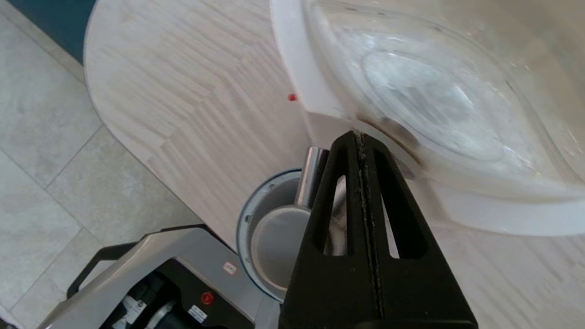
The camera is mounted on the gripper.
more distant of point [80, 7] / point [578, 305]: point [80, 7]
distance from camera to point [63, 189]: 54 inches
camera range to point [109, 186]: 52 inches
farther one between point [3, 206] and point [221, 310]: point [3, 206]
measured depth of point [224, 25]: 16 inches
